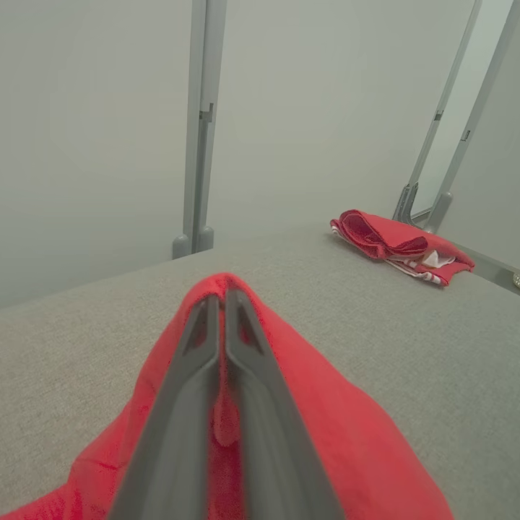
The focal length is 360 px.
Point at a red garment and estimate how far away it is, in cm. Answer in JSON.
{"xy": [387, 239], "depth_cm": 45.9}
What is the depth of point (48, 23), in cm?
45.0
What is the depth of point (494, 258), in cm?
116.4
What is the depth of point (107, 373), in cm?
25.8
